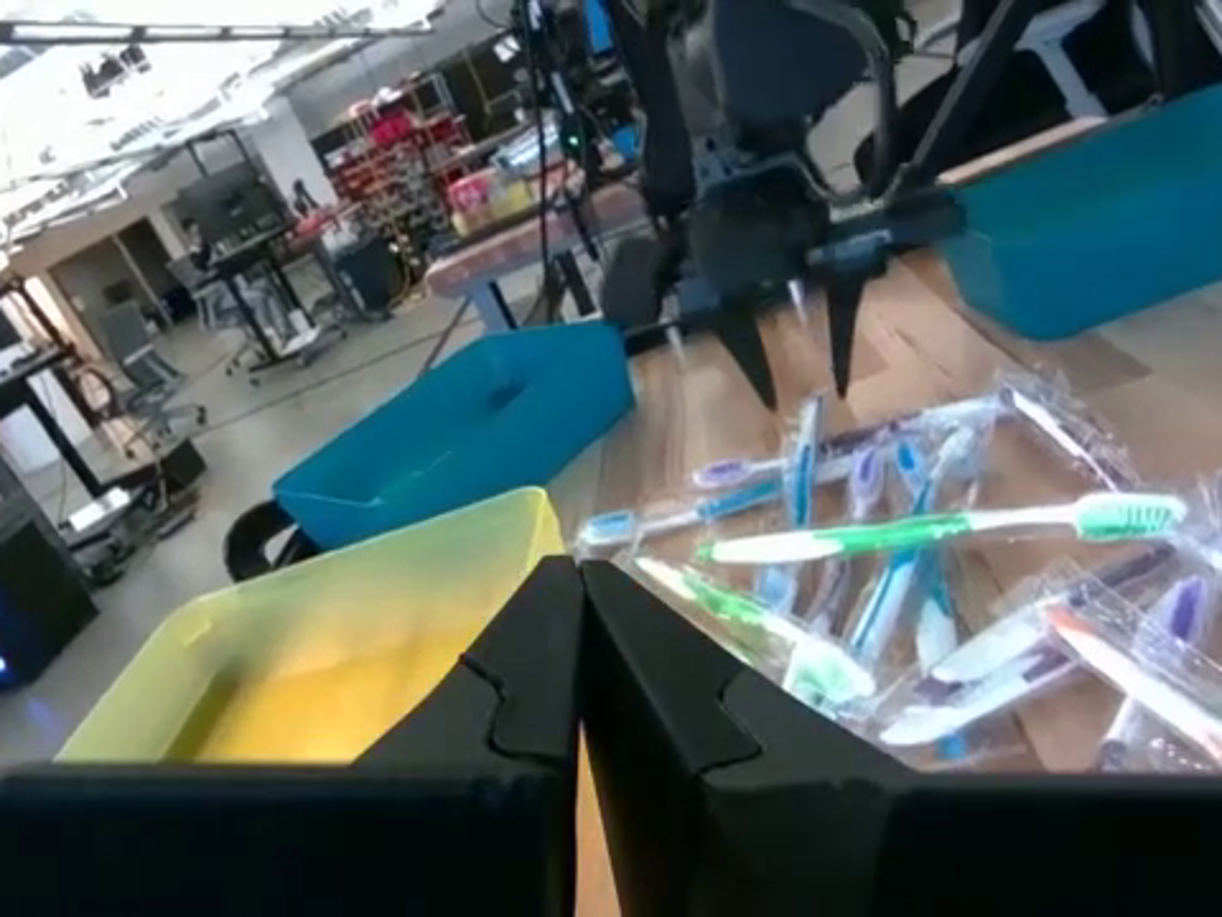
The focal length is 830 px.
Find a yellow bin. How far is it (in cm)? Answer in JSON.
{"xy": [271, 678], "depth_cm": 52.9}
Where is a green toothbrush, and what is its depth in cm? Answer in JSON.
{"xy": [1108, 518], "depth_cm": 30.8}
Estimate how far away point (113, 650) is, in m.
3.226
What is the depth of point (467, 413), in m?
0.794
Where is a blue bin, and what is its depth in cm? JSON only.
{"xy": [1172, 202], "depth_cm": 43.9}
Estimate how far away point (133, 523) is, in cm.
436.1
